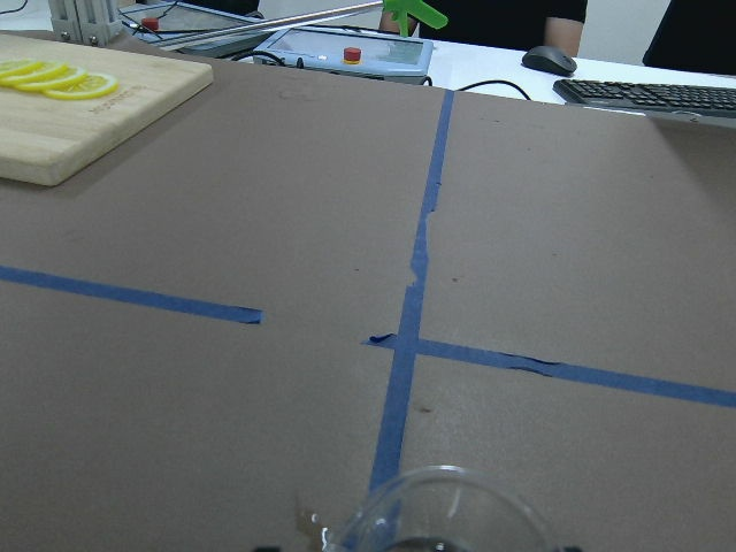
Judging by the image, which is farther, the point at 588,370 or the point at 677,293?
the point at 677,293

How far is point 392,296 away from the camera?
28.2cm

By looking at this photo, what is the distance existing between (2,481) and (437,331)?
7.23 inches

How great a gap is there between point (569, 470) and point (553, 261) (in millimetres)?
148

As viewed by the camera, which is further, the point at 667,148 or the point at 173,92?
the point at 667,148

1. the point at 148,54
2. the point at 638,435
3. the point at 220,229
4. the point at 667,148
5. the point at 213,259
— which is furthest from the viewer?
the point at 148,54

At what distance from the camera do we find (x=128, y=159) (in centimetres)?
38.2

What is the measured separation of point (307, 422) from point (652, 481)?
0.135 m

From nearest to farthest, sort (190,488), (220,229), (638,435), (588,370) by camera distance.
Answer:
1. (190,488)
2. (638,435)
3. (588,370)
4. (220,229)

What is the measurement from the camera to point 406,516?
7.19 inches

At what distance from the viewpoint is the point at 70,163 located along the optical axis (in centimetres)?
34.8

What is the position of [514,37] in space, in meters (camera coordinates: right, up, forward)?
(0.355, 0.579, 1.299)

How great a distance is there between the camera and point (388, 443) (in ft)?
0.680

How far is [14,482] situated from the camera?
0.182 meters

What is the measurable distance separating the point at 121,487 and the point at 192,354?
65 mm

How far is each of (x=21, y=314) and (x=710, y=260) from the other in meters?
0.390

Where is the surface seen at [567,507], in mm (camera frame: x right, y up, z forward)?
(71, -84, 192)

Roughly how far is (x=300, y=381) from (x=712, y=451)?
17.3 cm

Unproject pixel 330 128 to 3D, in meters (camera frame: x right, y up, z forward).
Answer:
(-0.034, 0.126, 0.460)

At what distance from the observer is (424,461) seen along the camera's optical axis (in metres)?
0.202

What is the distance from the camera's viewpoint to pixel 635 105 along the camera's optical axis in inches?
33.87

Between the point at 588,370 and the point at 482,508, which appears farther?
the point at 588,370

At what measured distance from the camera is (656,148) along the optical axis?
19.01 inches
